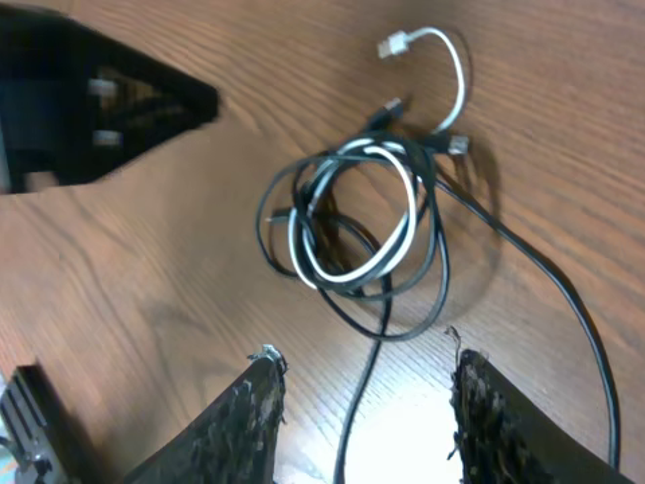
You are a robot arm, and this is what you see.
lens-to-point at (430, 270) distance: 30.8 cm
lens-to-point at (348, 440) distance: 32.0 cm
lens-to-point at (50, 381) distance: 54.4 cm
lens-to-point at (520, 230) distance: 27.8 cm
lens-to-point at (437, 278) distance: 30.4 cm
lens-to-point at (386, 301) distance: 32.0 cm
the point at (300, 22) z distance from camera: 42.3 cm
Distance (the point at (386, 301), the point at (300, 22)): 28.6 cm
